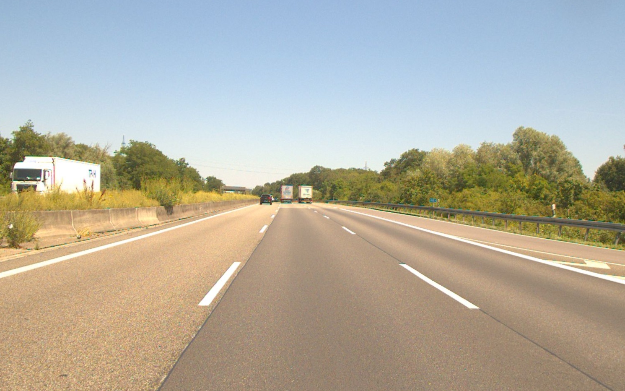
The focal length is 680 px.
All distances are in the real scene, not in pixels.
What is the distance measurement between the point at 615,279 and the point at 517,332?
6312 mm

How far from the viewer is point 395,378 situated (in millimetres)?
5724

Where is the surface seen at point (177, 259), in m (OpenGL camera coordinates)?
(-3.08, -1.40, -15.48)

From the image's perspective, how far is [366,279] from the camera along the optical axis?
40.1ft

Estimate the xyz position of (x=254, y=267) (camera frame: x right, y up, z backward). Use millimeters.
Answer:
(-1204, -1423, -14112)

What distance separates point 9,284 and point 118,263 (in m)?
3.66

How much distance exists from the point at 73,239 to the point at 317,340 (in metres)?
16.2

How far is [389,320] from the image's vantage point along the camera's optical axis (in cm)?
833

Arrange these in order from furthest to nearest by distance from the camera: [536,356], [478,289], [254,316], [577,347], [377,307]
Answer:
[478,289]
[377,307]
[254,316]
[577,347]
[536,356]

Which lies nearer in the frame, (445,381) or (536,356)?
(445,381)

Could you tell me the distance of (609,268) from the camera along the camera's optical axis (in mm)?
15268

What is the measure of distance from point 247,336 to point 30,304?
3.57 metres

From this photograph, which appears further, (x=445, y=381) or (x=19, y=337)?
(x=19, y=337)

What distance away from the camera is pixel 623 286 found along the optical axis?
466 inches

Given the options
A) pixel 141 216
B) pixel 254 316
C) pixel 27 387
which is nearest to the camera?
pixel 27 387

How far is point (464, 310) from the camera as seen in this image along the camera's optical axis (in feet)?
30.1

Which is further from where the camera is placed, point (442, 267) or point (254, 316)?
point (442, 267)

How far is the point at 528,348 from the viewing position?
6843 millimetres

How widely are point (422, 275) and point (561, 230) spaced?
23.4 meters

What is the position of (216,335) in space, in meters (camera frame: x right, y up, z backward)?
(-1.03, -1.44, -7.31)

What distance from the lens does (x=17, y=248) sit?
17306mm

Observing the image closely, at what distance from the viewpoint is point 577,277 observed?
13130 millimetres

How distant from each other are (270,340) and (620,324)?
433 cm
